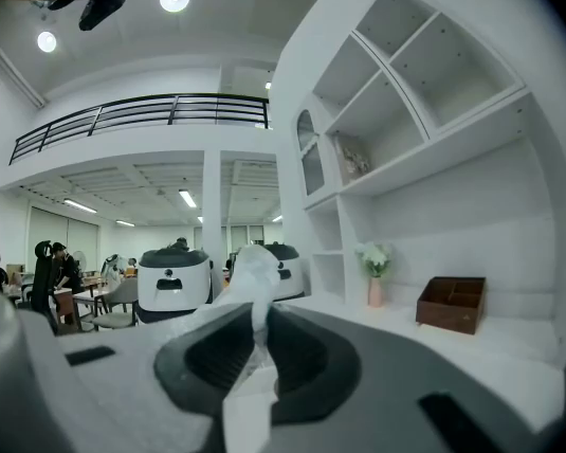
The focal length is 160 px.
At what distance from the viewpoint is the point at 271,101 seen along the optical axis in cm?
225.8

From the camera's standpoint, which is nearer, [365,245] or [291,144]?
[365,245]

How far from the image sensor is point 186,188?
287.5 centimetres

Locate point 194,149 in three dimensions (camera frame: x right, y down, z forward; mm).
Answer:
(-1117, -994, 1743)

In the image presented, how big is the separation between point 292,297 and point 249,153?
1861mm

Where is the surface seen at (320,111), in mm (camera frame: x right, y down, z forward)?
(214, -623, 763)

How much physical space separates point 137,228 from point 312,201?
17.924 feet

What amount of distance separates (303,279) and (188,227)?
13.875 ft

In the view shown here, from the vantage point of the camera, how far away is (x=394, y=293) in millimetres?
633

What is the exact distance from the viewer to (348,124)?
0.66m

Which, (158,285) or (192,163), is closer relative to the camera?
(158,285)

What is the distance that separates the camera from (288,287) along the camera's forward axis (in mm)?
1180

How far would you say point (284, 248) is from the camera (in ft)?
4.14

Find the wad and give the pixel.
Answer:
[251, 278]

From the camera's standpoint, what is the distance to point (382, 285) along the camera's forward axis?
0.62 meters

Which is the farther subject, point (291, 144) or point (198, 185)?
point (198, 185)

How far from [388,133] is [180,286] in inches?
56.76

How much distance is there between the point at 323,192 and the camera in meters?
0.76
